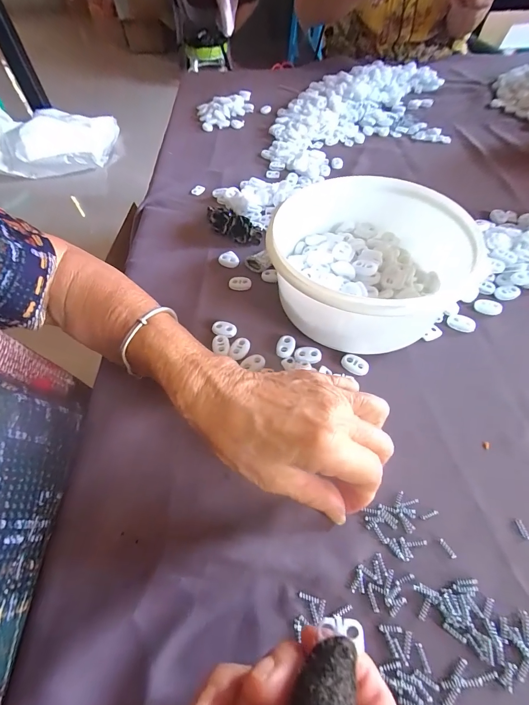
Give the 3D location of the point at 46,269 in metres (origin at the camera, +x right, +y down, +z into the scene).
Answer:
(-0.153, -0.059, 0.230)

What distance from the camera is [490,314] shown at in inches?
11.77

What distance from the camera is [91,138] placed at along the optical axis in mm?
1578

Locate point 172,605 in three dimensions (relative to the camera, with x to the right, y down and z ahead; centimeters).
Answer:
(-5.2, 14.4, 18.6)

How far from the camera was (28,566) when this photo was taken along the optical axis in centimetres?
19.1

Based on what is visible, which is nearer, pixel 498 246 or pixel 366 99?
pixel 498 246

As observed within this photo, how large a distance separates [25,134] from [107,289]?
6.192ft

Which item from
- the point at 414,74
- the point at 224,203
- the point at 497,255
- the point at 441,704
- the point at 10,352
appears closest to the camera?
the point at 441,704

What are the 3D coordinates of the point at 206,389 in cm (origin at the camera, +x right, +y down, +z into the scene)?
(-3.3, 2.1, 18.9)

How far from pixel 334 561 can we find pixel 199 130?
25.34 inches

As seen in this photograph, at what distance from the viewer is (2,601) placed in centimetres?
17.2

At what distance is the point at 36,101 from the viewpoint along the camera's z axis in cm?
163.7

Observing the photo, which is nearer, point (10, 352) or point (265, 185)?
point (10, 352)

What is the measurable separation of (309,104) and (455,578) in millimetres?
658

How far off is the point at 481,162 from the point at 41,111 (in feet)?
6.294

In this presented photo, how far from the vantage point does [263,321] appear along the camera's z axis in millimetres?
307

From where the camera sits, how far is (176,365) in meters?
0.200

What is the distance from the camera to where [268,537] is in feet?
0.660

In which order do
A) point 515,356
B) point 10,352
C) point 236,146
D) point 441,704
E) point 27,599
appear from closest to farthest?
point 441,704 → point 27,599 → point 10,352 → point 515,356 → point 236,146

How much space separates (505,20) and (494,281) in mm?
2007

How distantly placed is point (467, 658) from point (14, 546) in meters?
0.249

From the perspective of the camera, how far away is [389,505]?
0.212 m

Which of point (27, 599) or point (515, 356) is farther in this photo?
point (515, 356)
